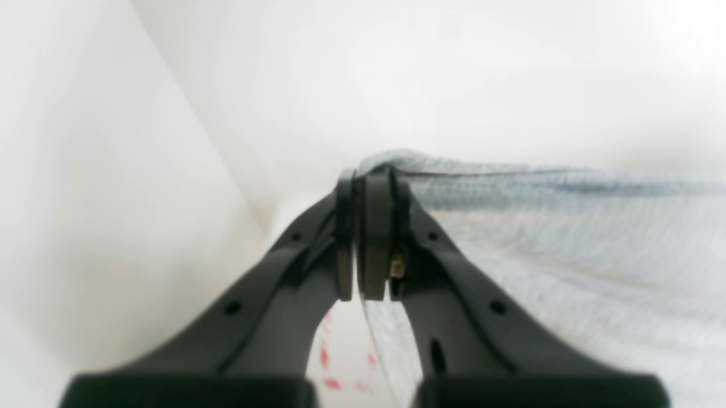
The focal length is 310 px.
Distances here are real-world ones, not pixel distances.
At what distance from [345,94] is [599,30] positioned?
1.323ft

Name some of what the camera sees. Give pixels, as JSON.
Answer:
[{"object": "T-shirt", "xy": [567, 238]}]

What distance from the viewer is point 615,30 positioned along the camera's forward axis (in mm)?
445

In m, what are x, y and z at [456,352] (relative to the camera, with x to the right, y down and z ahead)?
(0.020, 0.033, 0.069)

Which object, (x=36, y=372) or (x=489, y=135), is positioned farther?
(x=489, y=135)

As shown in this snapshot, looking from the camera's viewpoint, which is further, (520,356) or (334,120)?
(334,120)

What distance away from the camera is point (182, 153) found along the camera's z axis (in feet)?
1.943

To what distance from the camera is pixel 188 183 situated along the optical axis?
601 mm

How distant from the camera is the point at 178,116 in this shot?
587 mm

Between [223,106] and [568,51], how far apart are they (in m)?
0.609

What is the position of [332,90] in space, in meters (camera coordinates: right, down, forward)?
(-0.066, -0.211, 0.556)

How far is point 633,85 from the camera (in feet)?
1.610

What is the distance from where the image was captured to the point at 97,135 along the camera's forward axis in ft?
1.507

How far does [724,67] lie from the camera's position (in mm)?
453

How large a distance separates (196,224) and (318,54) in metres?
0.405

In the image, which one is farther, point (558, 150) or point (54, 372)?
point (558, 150)

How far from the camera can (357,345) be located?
48.5 cm

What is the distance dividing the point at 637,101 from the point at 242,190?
2.618 feet
